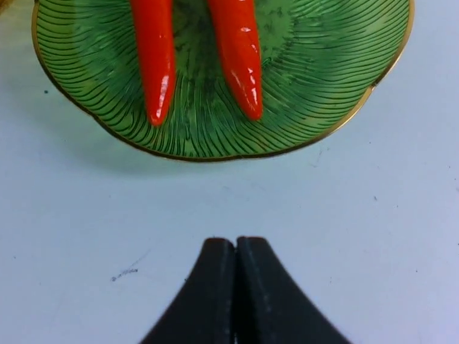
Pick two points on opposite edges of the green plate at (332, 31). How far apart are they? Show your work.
True size ≈ 23.9 cm
Edges: (32, 35), (408, 35)
Apparent size = 408 - 32 = 376 px
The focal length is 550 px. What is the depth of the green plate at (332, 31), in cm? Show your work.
Depth = focal length · true size / apparent size = 550 · 23.9 / 376 = 35.0 cm
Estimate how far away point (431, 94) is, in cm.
37.6
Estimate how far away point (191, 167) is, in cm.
36.4
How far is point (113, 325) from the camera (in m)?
0.335
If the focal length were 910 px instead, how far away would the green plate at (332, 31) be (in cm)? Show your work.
Depth = focal length · true size / apparent size = 910 · 23.9 / 376 = 57.8 cm
